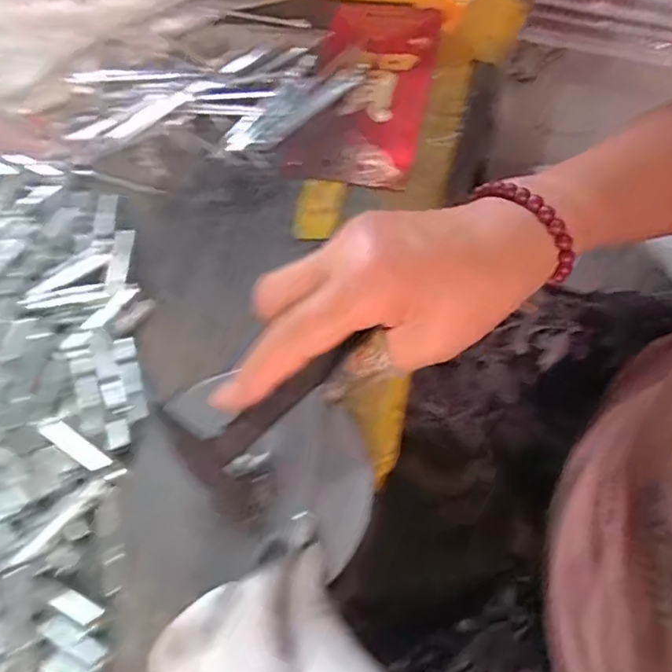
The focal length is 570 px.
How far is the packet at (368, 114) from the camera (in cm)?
40.4
